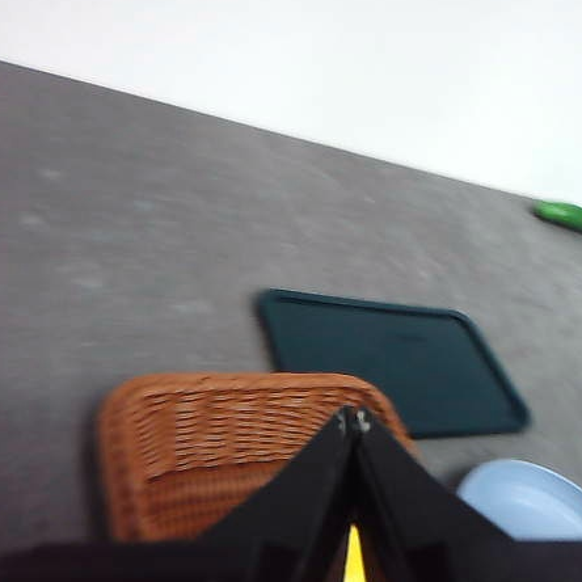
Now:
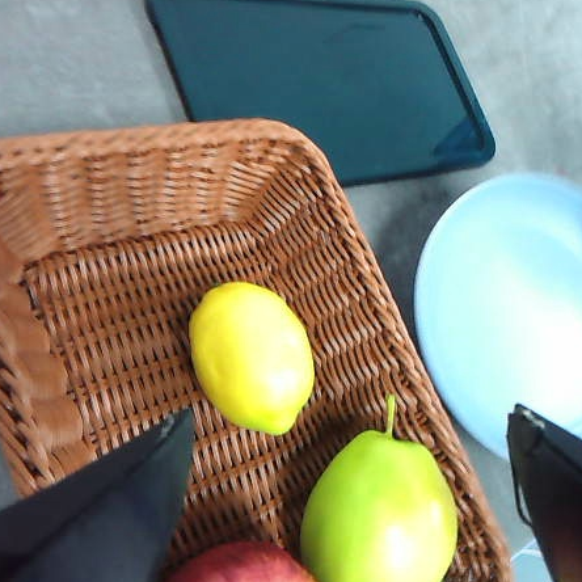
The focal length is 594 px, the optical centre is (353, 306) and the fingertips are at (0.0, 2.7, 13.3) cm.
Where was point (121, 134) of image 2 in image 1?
[239, 377]
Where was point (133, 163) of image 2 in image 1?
[244, 398]
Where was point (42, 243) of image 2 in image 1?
[163, 461]
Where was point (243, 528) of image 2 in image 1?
out of view
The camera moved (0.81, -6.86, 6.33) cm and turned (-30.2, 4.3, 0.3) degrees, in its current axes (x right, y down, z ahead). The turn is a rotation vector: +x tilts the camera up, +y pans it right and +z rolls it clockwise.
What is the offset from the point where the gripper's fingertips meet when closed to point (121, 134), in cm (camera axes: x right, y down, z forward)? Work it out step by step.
Match in image 1: (239, 377)
Lens distortion: small
With the camera's turn undone = (239, 377) rotated by (30.2, -4.3, -0.3) degrees = (179, 48)
Disparity in y = 48 - 134 = -86 px
Pixels from centre = 48 - 306 = -258 px
Depth = (focal length × move down - pixels from centre × move ahead) / disparity = (594 × (-6.86) - (-258) × 6.33) / (-86) = (-4074.84 - (-1633.14)) / (-86) = -2441.7 / (-86) = 28.4 cm
Right of the camera = (x - centre x) × depth / focal length = (121 - 353) × 28.4 / 594 = -11.1 cm
Down from the camera = (y - centre y) × depth / focal length = (134 - 306) × 28.4 / 594 = -8.2 cm
Offset = (right, down, depth) - fingertips = (-11.1, -8.2, 28.4) - (0.0, 2.7, 13.3) = (-11.1, -10.9, 15.1) cm
If I closed now, would that point be between the fingertips? no
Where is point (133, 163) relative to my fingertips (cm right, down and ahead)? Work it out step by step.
Match in image 1: (244, 398)
Lens distortion: small
With the camera's turn undone = (244, 398) rotated by (30.2, -4.3, -0.3) degrees = (188, 73)
Disparity in y = 73 - 163 = -90 px
Pixels from centre = 73 - 306 = -233 px
Depth = (focal length × move down - pixels from centre × move ahead) / disparity = (594 × (-6.86) - (-233) × 6.33) / (-90) = (-4074.84 - (-1474.89)) / (-90) = -2599.95 / (-90) = 28.9 cm
Right of the camera = (x - centre x) × depth / focal length = (133 - 353) × 28.9 / 594 = -10.7 cm
Down from the camera = (y - centre y) × depth / focal length = (163 - 306) × 28.9 / 594 = -7.0 cm
Offset = (right, down, depth) - fingertips = (-10.7, -7.0, 28.9) - (0.0, 2.7, 13.3) = (-10.7, -9.7, 15.6) cm
If I closed now, would that point be between the fingertips? no
